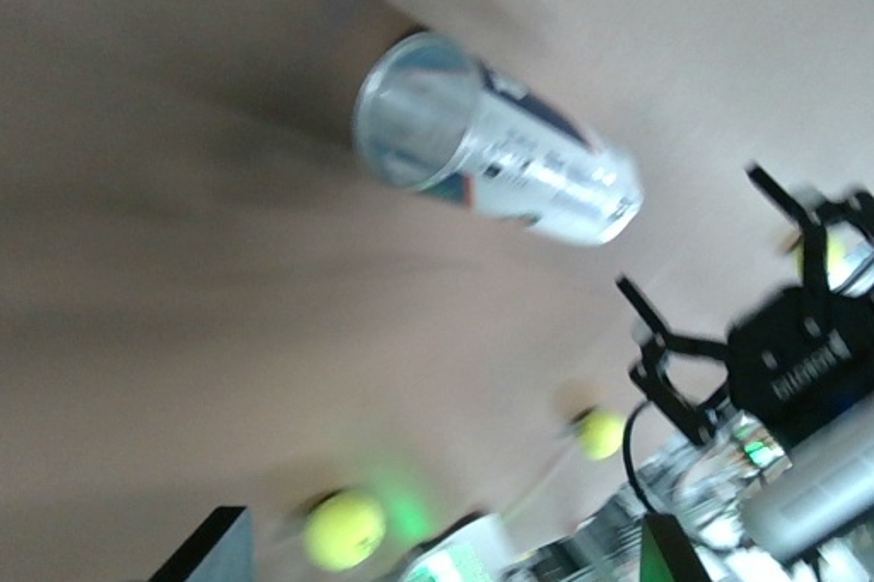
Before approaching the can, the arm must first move 1.0 cm left and 12.9 cm up.
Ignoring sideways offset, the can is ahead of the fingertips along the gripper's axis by 15.9 cm.
